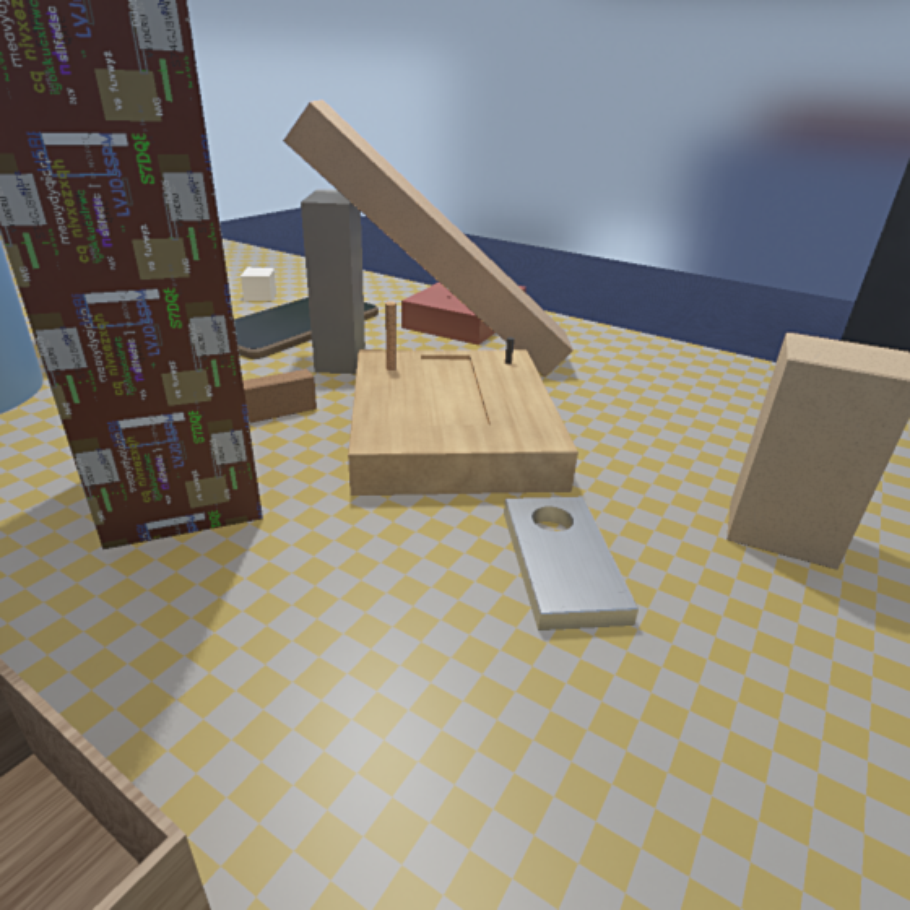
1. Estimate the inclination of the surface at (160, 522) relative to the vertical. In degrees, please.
0
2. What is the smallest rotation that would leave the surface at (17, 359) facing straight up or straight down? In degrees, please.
89
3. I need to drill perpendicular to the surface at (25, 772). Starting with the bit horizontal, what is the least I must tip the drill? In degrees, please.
89
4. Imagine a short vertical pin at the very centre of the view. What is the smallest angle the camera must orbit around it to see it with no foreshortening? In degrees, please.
31
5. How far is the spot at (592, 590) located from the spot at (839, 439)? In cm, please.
12.4
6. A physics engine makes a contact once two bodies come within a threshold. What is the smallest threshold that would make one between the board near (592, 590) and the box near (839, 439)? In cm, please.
6.6
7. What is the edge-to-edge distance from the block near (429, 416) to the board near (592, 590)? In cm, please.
1.8
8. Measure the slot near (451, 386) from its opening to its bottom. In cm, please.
0.3
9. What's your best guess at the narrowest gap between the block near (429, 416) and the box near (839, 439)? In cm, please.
8.0
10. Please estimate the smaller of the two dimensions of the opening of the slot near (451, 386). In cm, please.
3.5
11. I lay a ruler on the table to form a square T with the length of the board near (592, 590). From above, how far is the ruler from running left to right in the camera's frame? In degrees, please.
8
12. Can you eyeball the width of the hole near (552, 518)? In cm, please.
2.0
